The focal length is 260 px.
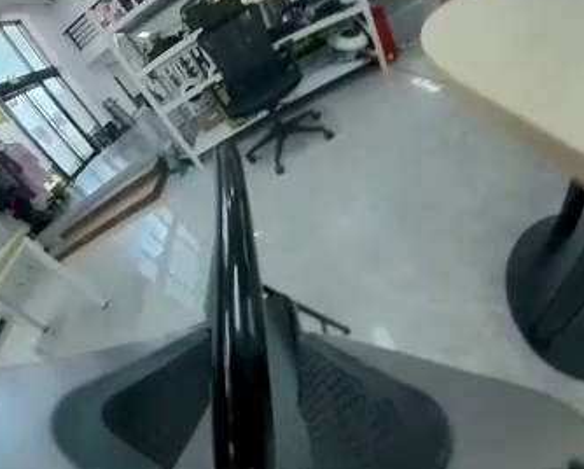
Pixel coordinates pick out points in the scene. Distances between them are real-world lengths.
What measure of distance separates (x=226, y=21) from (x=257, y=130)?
98.8cm

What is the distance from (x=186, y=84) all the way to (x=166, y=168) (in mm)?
946

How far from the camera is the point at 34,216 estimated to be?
116.82 inches

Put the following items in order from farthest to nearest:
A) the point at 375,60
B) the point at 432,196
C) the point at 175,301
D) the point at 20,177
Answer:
1. the point at 20,177
2. the point at 375,60
3. the point at 175,301
4. the point at 432,196

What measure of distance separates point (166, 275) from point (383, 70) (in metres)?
2.380

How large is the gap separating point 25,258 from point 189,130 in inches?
110.72

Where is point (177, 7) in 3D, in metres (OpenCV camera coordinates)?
(-1.044, -2.147, 1.823)

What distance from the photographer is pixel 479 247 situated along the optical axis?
0.853 metres

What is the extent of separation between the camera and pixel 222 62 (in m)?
1.611

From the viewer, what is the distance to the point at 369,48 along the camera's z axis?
1978 millimetres

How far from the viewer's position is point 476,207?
94.7 centimetres

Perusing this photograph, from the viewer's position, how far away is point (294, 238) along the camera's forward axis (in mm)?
1265

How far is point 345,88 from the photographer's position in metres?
2.117

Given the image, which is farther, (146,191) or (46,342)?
(146,191)

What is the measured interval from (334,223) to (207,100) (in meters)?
2.135

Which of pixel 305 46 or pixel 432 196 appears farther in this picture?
pixel 305 46

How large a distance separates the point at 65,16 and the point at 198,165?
26.094 ft

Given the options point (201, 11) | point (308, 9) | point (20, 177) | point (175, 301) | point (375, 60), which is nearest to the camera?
point (175, 301)

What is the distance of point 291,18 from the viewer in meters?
1.758

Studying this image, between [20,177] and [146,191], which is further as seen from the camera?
[20,177]

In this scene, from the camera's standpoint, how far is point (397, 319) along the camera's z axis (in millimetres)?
837

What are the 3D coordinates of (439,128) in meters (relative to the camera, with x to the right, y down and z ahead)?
(0.826, -0.561, 1.304)

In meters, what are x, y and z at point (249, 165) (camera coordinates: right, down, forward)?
(-0.324, -0.529, 1.949)
